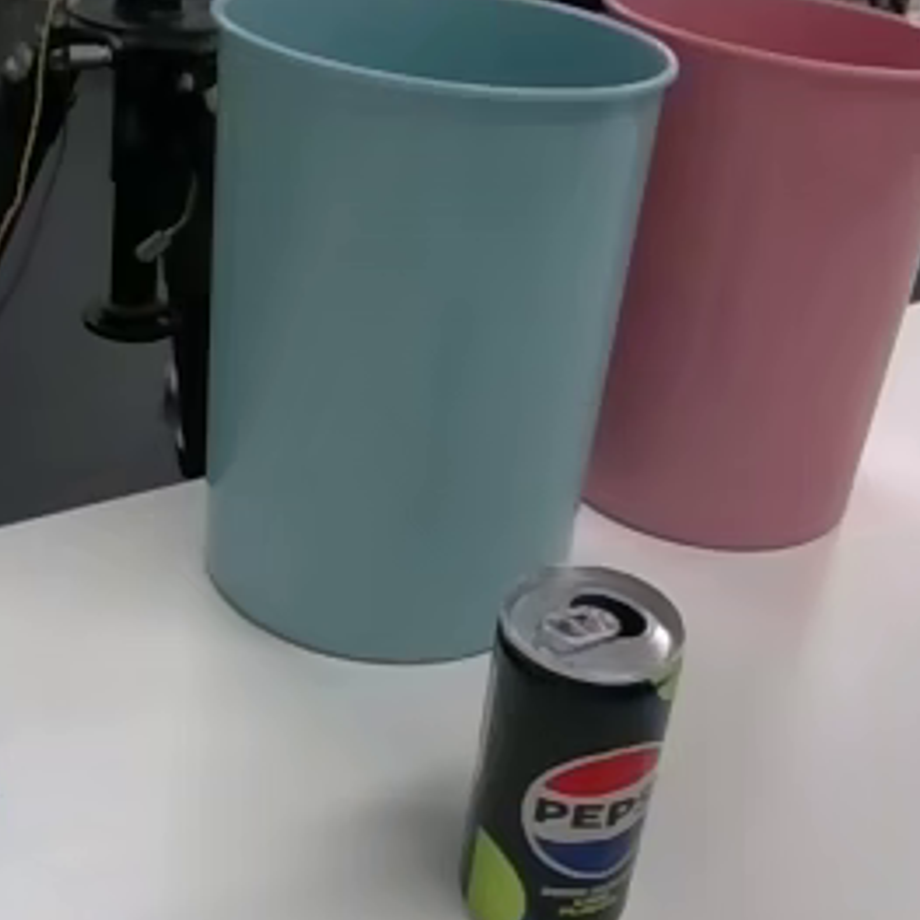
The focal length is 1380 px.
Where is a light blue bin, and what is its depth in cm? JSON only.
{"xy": [414, 306], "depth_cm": 44.9}
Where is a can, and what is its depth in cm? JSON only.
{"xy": [571, 760], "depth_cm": 36.9}
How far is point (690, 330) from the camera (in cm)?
57.5
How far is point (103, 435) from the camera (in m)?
2.36
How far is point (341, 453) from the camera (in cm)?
47.6
